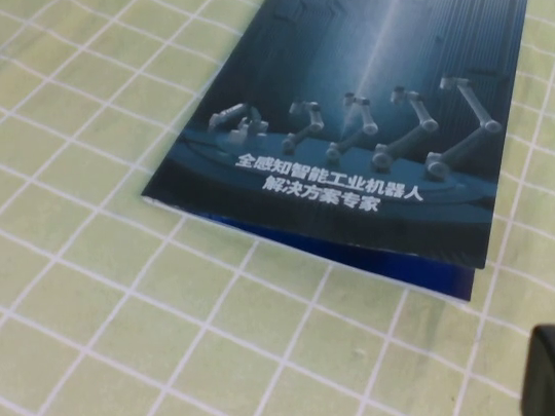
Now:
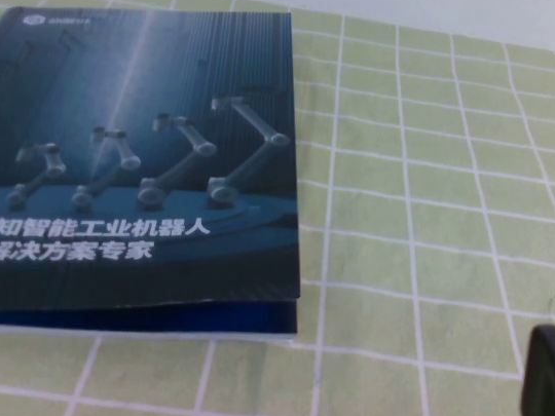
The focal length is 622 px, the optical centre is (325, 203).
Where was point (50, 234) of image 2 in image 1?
[309, 178]
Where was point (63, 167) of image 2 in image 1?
[321, 125]
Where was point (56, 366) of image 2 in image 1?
[302, 276]
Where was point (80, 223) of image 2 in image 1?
[330, 173]
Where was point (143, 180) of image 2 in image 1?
[378, 145]
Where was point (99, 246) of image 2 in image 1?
[341, 194]
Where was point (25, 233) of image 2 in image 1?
[292, 174]
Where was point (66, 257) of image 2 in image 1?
[319, 198]
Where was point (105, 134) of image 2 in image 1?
[354, 99]
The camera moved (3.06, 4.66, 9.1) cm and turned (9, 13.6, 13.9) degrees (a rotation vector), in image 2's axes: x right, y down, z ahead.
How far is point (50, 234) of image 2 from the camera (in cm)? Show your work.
In image 1: (309, 178)
Lens distortion: small
Corrected for the turn = (309, 178) rotated by (-9, -13.6, -13.9) degrees = (164, 300)
Parallax in x = 164 − 50 = 114 px
Pixels from centre = 164 − 325 = -161 px
Depth = (focal length × move right − pixels from centre × move ahead) / parallax = (622 × 3.06 − (-161) × 9.1) / 114 = (1903.32 − (-1465.1)) / 114 = 3368.42 / 114 = 29.5 cm
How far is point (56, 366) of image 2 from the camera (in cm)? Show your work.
In image 1: (302, 276)
Lens distortion: small
Corrected for the turn = (302, 276) rotated by (-9, -13.6, -13.9) degrees = (180, 404)
Parallax in x = 180 − 56 = 124 px
Pixels from centre = 180 − 325 = -145 px
Depth = (focal length × move right − pixels from centre × move ahead) / parallax = (622 × 3.06 − (-145) × 9.1) / 124 = (1903.32 − (-1319.5)) / 124 = 3222.82 / 124 = 26.0 cm
